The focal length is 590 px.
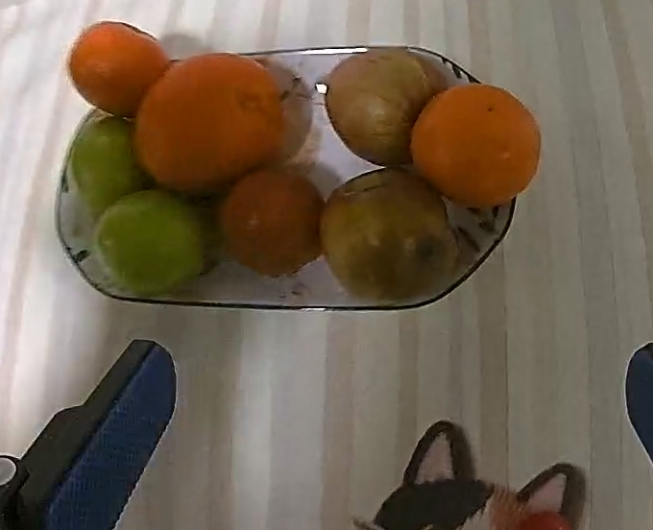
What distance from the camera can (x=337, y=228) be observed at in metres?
0.276

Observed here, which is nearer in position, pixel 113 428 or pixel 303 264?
pixel 113 428

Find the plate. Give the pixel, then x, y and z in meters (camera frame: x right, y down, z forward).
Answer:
(480,247), at (0.078, -0.008, 0.293)

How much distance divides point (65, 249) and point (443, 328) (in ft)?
0.742

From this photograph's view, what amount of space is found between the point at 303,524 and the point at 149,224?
177 mm

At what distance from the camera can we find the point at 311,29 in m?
0.386

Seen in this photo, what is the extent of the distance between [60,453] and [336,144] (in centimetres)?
28.8

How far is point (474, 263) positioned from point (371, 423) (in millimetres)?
101

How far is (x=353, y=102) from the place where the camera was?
0.292 metres

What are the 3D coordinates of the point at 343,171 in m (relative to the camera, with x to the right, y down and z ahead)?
(0.010, -0.054, 0.343)

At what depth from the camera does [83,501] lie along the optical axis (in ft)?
0.267

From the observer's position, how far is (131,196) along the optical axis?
304 millimetres

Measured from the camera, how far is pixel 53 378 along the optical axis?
0.349 metres

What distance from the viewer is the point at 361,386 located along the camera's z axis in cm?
31.4

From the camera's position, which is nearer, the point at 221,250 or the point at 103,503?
the point at 103,503

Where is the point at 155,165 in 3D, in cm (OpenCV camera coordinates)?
(-9.1, -5.0, 30.1)

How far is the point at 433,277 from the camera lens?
27.0cm

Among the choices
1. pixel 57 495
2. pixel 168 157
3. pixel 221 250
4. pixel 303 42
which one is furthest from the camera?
pixel 303 42
